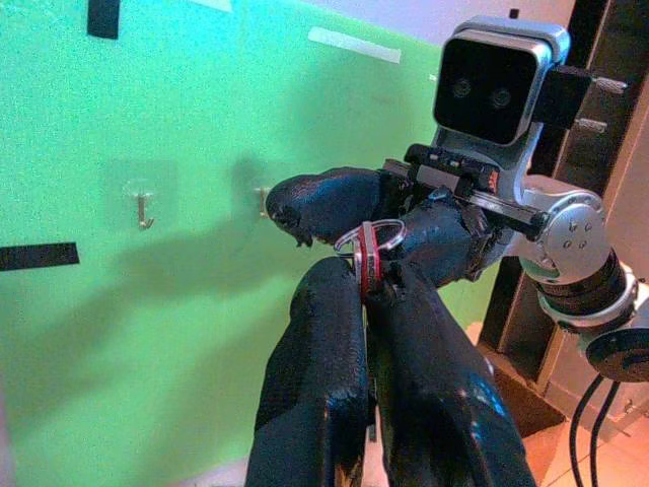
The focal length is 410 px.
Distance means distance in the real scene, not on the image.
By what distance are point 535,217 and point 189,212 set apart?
0.877 ft

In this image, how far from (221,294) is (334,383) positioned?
34.1 centimetres

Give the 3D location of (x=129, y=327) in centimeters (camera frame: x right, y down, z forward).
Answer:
(-16.6, 7.0, 34.5)

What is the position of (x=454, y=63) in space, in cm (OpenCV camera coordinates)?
(5.2, -7.4, 16.8)

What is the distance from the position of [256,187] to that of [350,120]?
4.53 inches

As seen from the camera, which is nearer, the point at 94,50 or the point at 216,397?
the point at 94,50

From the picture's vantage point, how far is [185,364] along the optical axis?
389mm

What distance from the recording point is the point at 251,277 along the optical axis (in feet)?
1.303

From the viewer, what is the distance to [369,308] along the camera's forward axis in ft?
0.274

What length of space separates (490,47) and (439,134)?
0.045 m

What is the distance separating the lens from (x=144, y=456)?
39.6 cm

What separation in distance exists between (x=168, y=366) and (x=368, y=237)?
344 mm

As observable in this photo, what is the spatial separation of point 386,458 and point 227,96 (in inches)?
12.42

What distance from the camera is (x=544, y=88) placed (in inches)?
6.24

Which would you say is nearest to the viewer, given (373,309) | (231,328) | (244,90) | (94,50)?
(373,309)

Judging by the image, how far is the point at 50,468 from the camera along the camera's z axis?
34.7 cm

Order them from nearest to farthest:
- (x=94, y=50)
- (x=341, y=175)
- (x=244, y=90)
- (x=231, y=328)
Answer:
(x=341, y=175), (x=94, y=50), (x=244, y=90), (x=231, y=328)

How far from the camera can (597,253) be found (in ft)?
0.860

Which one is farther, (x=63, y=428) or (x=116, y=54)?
(x=63, y=428)

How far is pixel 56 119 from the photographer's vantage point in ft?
0.882

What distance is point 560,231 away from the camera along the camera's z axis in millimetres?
241

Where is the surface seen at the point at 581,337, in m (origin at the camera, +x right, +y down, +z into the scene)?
(0.193, 0.072, 0.314)

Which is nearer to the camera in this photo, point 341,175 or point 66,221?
point 341,175
